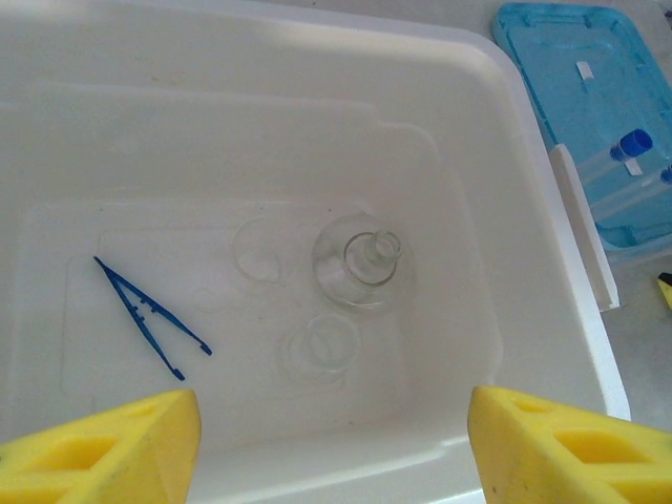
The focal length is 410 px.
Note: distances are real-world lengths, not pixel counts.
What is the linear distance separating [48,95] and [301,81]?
0.135 metres

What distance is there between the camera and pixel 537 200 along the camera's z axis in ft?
0.696

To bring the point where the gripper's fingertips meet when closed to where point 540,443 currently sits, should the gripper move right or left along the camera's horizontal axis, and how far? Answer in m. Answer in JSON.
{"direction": "right", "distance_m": 0.032}

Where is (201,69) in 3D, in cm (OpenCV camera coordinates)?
(-6.8, -9.7, 21.6)

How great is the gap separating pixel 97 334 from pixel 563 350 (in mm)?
289

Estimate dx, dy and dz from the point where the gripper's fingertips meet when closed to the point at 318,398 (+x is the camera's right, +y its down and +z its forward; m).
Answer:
(-0.009, 0.075, 0.220)

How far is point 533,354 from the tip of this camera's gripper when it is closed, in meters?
0.160

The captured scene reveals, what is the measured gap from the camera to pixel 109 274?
0.965 ft

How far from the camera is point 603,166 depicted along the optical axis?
0.922ft

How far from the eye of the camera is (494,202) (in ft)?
0.774

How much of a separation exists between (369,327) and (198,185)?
17.7 cm

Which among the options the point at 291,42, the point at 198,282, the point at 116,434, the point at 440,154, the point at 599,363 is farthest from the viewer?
the point at 198,282

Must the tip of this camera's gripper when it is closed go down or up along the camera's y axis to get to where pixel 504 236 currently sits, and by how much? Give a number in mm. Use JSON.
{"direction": "up", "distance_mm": 44}

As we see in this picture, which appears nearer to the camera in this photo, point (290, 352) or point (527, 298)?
point (527, 298)

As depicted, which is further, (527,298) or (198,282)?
(198,282)

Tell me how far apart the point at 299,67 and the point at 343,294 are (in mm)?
181

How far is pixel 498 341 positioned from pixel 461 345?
3.4cm

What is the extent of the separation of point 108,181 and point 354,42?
7.97 inches

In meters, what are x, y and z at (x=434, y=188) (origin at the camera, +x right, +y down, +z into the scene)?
(0.072, -0.045, 0.286)

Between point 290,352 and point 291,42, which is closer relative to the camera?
point 291,42

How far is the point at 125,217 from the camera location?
313mm

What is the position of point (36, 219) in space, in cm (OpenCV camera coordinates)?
(-21.2, -2.4, 29.5)

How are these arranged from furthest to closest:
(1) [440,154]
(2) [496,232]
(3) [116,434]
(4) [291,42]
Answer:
(1) [440,154] → (2) [496,232] → (4) [291,42] → (3) [116,434]

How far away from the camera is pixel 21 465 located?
0.061 meters

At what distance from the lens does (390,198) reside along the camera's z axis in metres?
0.337

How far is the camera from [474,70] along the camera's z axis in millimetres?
236

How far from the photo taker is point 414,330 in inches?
12.57
